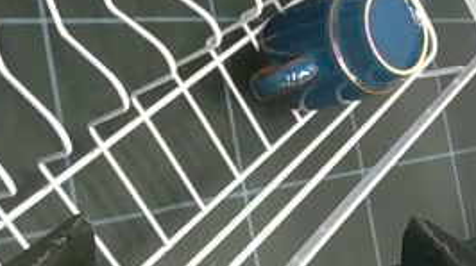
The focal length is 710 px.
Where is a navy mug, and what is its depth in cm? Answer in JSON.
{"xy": [346, 45], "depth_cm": 36.2}
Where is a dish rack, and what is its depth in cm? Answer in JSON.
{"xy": [247, 168], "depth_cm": 43.0}
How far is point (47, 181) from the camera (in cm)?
35.4
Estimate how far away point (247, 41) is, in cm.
44.2
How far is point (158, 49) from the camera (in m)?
0.405
